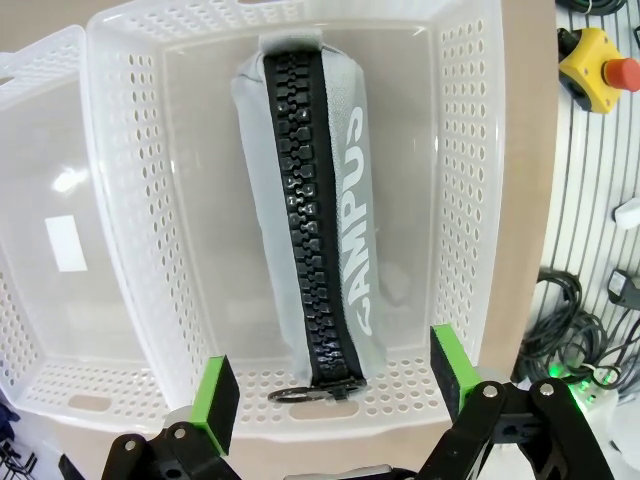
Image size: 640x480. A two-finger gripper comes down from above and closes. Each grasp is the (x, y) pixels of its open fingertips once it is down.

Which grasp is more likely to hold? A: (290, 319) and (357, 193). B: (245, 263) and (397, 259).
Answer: B

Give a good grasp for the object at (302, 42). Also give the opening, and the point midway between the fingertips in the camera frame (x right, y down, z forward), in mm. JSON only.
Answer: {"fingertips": [[247, 248], [394, 234]], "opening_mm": 78, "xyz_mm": [-1, -2, 190]}

